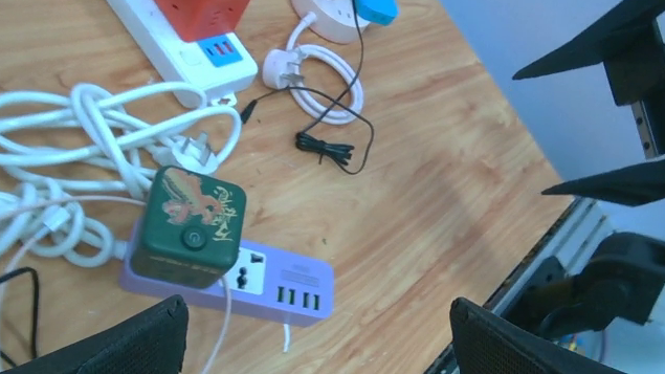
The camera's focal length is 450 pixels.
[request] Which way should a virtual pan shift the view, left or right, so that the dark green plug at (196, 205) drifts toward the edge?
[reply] right
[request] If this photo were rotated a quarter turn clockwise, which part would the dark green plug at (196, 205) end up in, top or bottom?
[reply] top
